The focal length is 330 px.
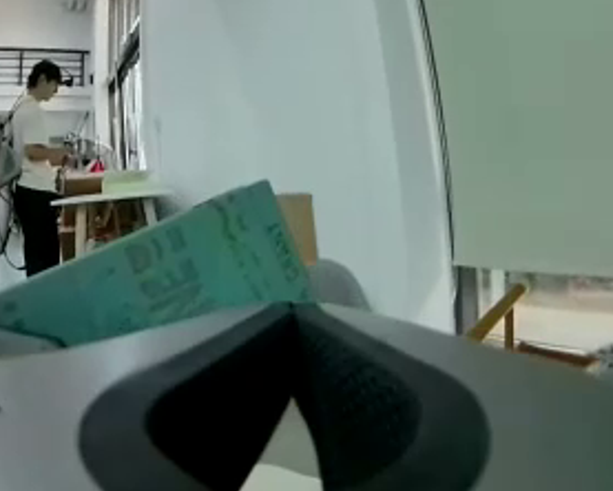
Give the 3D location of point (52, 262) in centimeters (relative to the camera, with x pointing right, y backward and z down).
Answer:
(-146.5, -170.6, 17.9)

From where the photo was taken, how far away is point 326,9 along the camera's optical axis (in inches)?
33.36

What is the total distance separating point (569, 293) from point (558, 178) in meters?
0.593

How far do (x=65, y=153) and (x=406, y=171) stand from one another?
1899mm

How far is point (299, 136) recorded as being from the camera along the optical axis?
108.2cm

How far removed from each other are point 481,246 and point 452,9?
2.252ft

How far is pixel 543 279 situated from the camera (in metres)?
1.114

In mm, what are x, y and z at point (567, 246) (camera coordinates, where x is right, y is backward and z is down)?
(649, -745, 40)

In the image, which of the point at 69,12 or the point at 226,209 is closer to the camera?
the point at 226,209

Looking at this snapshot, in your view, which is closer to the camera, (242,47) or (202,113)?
(242,47)

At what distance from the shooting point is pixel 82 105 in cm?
535.7

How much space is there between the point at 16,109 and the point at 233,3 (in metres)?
1.389

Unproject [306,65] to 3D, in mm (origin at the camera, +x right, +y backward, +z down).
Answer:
(5, -973, -579)

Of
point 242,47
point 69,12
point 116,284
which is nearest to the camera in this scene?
point 116,284

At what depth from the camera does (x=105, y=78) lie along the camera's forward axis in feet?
15.966

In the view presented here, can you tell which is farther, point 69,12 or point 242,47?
point 69,12

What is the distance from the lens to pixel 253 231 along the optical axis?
10.19 inches

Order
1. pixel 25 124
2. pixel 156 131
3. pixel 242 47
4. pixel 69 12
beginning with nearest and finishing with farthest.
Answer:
pixel 242 47, pixel 25 124, pixel 156 131, pixel 69 12

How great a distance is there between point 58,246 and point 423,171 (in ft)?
6.524

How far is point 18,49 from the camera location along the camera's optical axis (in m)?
4.281

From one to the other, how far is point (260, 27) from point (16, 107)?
1504 mm

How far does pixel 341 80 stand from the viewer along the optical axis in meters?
0.886

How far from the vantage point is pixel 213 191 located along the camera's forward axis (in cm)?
166.8
